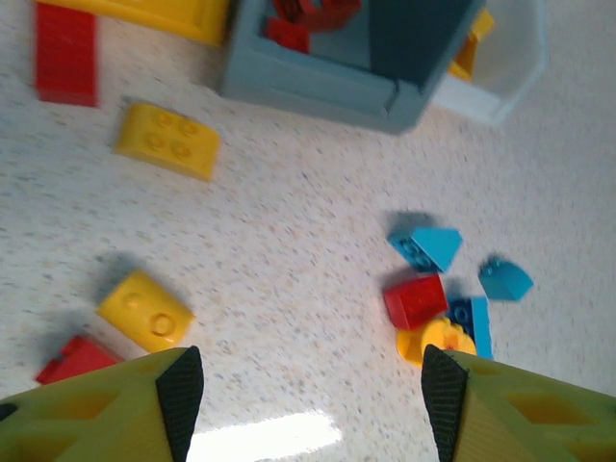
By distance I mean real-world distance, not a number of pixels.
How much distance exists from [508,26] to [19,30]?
406 millimetres

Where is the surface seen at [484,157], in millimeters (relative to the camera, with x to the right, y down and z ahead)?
(189, -78, 399)

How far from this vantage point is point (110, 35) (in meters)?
0.245

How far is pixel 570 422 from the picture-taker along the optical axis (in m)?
0.061

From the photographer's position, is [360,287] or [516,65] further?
[516,65]

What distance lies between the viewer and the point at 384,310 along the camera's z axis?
0.316 metres

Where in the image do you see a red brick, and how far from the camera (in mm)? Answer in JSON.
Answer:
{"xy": [65, 53], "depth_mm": 215}

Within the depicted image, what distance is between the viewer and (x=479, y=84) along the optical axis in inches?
15.20

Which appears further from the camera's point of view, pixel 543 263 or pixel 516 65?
pixel 543 263

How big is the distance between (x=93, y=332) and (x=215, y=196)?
0.371 ft

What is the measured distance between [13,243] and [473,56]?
398 mm

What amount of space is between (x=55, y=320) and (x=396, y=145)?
293 mm

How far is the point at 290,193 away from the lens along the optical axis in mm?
290

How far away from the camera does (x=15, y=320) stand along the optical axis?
205 mm

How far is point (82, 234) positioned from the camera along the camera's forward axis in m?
0.224

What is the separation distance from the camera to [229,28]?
0.243 m

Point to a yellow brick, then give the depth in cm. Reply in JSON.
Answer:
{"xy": [144, 310], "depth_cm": 20.8}

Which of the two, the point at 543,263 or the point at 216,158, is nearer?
the point at 216,158

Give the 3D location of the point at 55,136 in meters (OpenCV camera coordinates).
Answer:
(-0.153, -0.057, 0.224)
